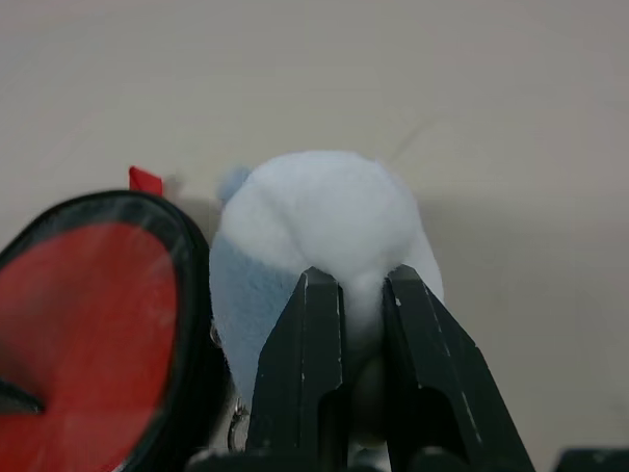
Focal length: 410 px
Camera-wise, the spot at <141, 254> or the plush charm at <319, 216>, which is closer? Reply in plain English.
In the depth comparison of the spot at <141, 254> and the plush charm at <319, 216>, the closer one is the plush charm at <319, 216>.
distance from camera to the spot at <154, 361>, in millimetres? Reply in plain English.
Along the camera's viewing axis, the spot at <154, 361> is 171 millimetres out.
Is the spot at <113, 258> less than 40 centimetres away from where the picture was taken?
Yes.
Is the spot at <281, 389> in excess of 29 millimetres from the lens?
Yes.
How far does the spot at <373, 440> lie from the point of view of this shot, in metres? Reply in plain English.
The estimated depth of the spot at <373, 440> from the camera is 0.08 metres.
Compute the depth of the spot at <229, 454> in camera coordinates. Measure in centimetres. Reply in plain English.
The estimated depth of the spot at <229, 454> from the camera is 5 centimetres.
